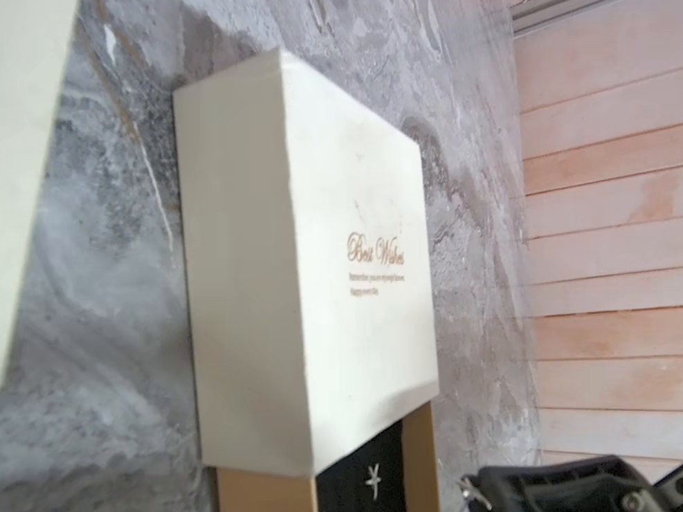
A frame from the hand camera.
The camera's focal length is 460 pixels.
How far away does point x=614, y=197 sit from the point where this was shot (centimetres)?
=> About 71.2 centimetres.
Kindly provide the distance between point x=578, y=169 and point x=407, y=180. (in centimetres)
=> About 66.7 centimetres.
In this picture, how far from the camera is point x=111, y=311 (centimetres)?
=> About 10.0 centimetres.
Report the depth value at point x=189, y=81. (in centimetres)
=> About 13.1 centimetres.
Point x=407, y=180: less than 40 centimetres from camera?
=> Yes.
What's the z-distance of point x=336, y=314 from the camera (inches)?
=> About 4.5 inches.
